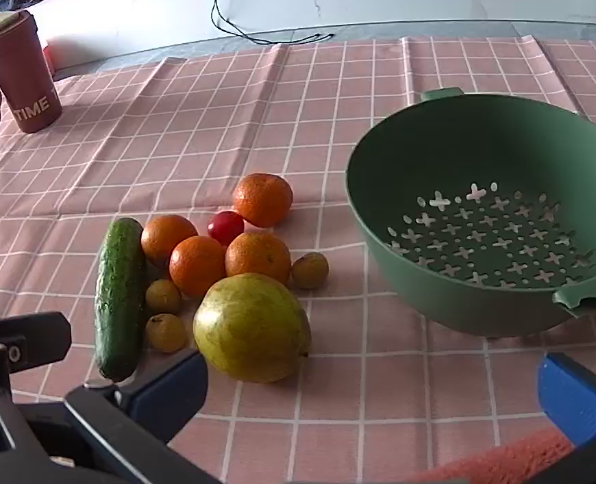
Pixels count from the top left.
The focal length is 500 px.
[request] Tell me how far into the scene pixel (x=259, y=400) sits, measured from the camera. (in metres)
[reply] 0.305 metres
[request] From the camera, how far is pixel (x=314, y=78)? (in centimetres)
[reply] 59.1 centimetres
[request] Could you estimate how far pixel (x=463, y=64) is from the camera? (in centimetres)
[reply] 57.2 centimetres
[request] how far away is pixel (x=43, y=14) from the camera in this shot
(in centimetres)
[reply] 178.6 centimetres
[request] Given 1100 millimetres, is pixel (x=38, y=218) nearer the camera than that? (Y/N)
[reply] Y
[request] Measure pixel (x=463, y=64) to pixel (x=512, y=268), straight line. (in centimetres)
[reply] 33.2 centimetres
